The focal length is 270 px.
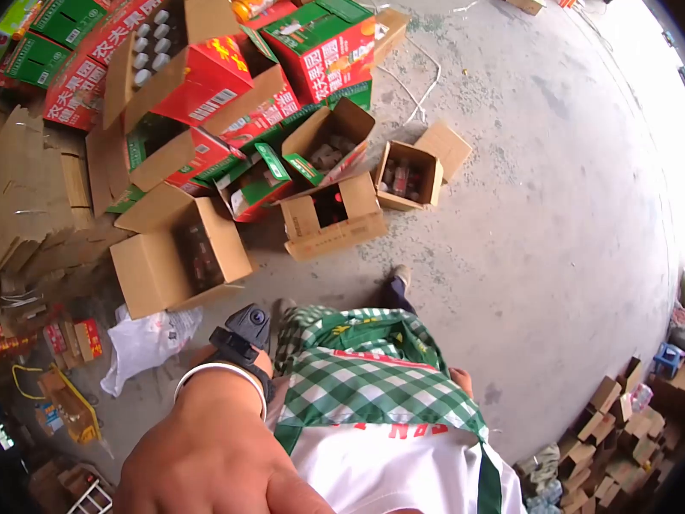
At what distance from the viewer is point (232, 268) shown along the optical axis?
972 mm

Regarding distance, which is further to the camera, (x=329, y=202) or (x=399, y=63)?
(x=399, y=63)

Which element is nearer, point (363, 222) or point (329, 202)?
point (363, 222)

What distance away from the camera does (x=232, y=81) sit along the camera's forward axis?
17.40 inches

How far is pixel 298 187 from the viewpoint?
0.958m

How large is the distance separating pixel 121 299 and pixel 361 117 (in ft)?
4.126

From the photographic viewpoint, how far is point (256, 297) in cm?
130.5

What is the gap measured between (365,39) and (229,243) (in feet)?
2.932

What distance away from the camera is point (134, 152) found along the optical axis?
23.28 inches

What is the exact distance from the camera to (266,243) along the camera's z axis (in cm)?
125.9

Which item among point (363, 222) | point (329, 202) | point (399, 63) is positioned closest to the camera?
point (363, 222)

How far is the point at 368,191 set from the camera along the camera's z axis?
91.1cm

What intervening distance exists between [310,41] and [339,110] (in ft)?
1.286

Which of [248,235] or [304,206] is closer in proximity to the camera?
[304,206]

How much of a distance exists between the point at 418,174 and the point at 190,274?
1.224 metres

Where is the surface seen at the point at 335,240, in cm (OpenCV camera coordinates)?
(-2.6, -5.6, 92.1)

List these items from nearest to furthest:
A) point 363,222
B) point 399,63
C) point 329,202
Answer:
point 363,222, point 329,202, point 399,63

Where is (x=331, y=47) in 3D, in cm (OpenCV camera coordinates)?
(-2.1, -57.5, 55.7)

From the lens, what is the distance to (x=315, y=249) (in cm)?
93.9

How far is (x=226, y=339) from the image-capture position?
0.574 feet

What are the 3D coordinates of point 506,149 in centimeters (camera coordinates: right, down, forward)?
(91.4, -58.3, 116.2)

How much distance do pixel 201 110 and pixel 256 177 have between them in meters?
0.594

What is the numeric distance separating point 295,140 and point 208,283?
853mm
